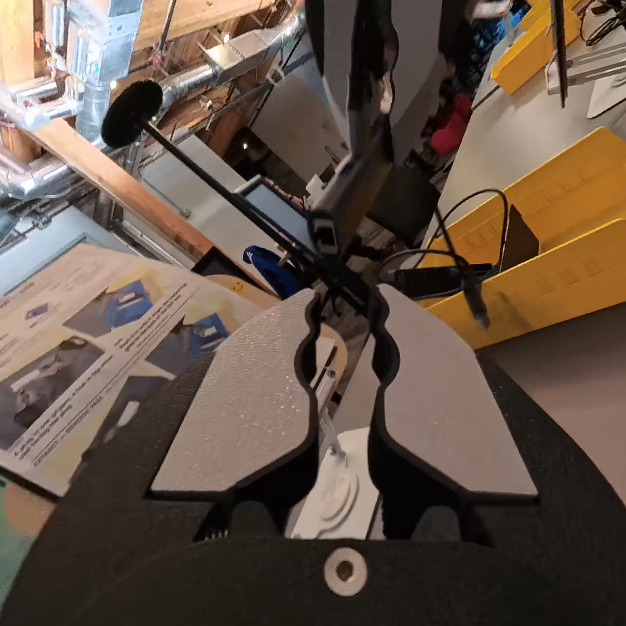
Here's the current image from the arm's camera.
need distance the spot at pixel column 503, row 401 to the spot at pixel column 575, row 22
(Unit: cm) I'd say 167.6 centimeters.
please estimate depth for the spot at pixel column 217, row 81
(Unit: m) Maybe 4.640 meters.
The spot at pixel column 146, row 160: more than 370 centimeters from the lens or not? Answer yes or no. yes
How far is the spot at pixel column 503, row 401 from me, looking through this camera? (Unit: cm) Estimated at 7.7 centimeters.
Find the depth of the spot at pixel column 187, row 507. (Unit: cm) 6.3 centimeters.
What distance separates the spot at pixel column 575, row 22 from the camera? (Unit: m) It's 1.140 meters away.
